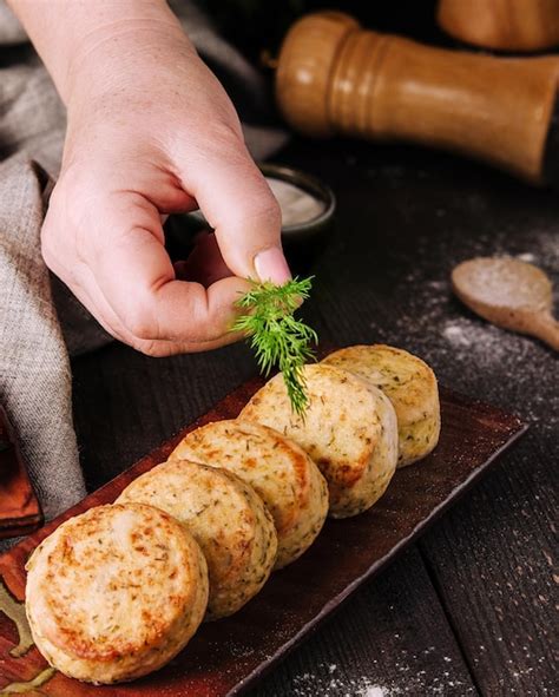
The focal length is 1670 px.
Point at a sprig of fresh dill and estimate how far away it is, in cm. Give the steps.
Location: (280, 333)
Edges: (265, 282), (301, 415)
Size in pixels = √((301 - 265)² + (415 - 282)²) = 138 px
Real size ≈ 4.6 cm
Distance = focal length × real size / size in pixels = 1670 × 4.6 / 138 = 55.7 cm
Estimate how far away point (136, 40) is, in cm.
65.7
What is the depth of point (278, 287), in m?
0.560
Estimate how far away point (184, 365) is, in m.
0.718
